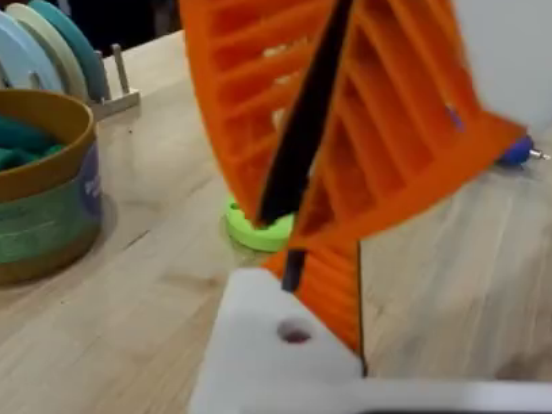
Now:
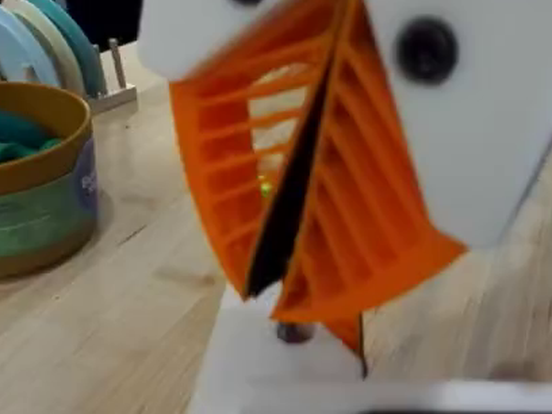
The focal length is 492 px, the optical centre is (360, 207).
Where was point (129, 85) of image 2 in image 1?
[132, 90]
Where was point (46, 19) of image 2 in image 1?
[49, 25]
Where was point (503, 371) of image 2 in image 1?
[507, 371]
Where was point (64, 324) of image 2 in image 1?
[69, 328]
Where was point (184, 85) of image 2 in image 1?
moved
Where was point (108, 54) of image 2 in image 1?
[111, 60]
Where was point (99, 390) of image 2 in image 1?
[104, 394]
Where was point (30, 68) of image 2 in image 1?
[34, 74]
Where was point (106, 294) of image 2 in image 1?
[111, 298]
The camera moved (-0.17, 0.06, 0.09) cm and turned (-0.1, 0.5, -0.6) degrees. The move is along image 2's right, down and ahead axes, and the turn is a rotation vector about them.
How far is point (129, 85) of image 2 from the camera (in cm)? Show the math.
In image 1: (132, 90)
Lens distortion: small
Without the rotation = (132, 90) rotated by (0.1, -0.5, 0.6) degrees = (128, 86)
Disparity in x = 128 - 129 = -1 px, too small to triangulate
Estimated depth ≈ 59.5 cm
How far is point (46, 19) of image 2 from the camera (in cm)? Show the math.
In image 1: (49, 25)
Lens distortion: small
Without the rotation = (49, 25) rotated by (0.1, -0.5, 0.6) degrees = (45, 20)
Disparity in x = 45 - 46 = -1 px, too small to triangulate
Estimated depth ≈ 49.1 cm
